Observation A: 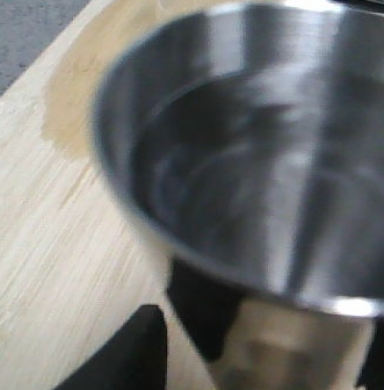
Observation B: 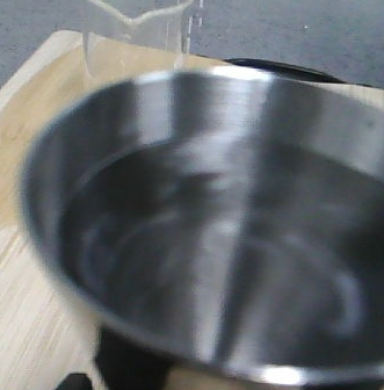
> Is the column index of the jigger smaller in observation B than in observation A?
yes
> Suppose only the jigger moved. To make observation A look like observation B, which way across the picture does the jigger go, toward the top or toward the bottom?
toward the bottom
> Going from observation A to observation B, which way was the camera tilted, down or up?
up
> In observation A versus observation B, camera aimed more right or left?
left
